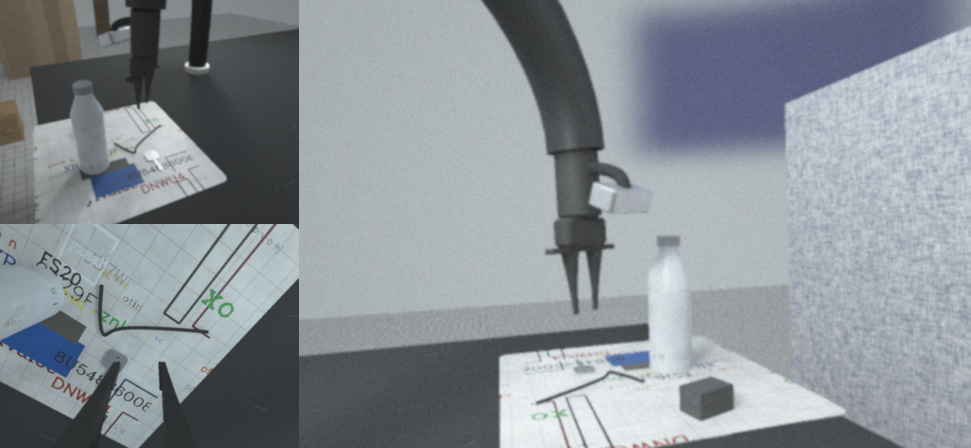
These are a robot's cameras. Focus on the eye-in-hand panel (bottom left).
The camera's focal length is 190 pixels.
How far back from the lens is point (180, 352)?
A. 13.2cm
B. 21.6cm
B
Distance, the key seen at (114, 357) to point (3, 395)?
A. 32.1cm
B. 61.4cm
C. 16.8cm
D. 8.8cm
C
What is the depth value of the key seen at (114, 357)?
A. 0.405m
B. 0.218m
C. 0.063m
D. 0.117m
B
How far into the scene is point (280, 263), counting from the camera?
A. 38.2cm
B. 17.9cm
B
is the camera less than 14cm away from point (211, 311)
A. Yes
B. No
B
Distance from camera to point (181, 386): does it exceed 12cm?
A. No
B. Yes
B
